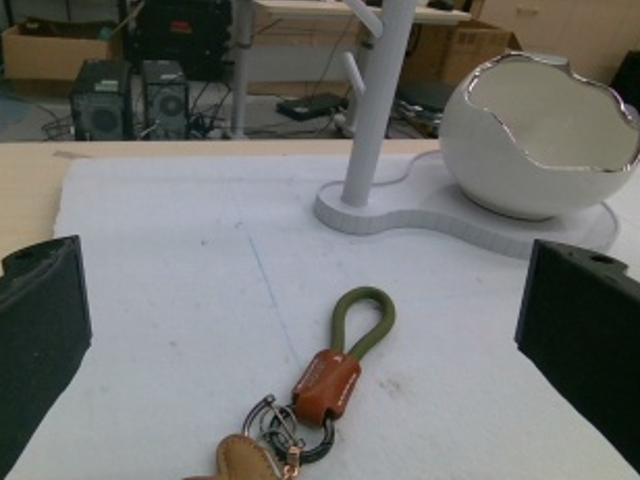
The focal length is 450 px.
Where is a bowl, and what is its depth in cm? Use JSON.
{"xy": [543, 138], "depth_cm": 38.3}
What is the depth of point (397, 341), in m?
0.247
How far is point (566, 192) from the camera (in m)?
0.302
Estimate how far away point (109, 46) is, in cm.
218.5
